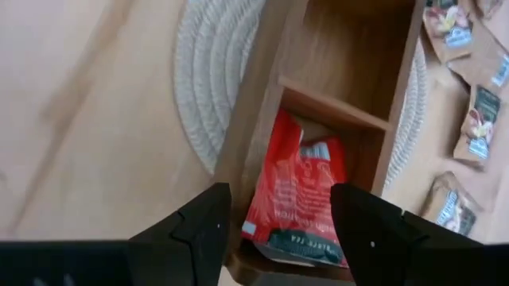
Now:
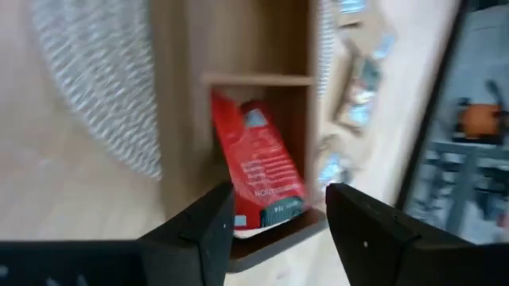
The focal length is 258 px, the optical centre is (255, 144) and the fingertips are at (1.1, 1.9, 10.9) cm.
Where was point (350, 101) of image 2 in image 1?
[466, 134]
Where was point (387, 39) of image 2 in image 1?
[502, 64]
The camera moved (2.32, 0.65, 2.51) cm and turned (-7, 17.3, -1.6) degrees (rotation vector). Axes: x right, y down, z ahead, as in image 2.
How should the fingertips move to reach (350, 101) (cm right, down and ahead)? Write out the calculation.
Match in image 1: (466, 134)
Lens distortion: small, but the parallax is too slight for a reliable depth
Estimated depth ≈ 25.5 cm
Right of the camera = (x - centre x) * depth / focal length = (350 - 255) * 25.5 / 258 = 9.4 cm
Down from the camera = (y - centre y) * depth / focal length = (101 - 144) * 25.5 / 258 = -4.2 cm
From the fingertips = (right, down, depth) - fingertips = (9.4, -4.2, 25.5) - (1.1, 1.9, 10.9) = (8.3, -6.1, 14.6) cm
Between the fingers? no
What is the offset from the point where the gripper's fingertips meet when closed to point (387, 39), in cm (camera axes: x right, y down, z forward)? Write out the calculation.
Match in image 1: (502, 64)
Lens distortion: small, but the parallax is too slight for a reliable depth
Estimated depth ≈ 28.2 cm
Right of the camera ≈ 14.6 cm
Down from the camera ≈ -11.6 cm
From the fingertips = (right, down, depth) - fingertips = (14.6, -11.6, 28.2) - (1.1, 1.9, 10.9) = (13.5, -13.5, 17.3) cm
Between the fingers? no
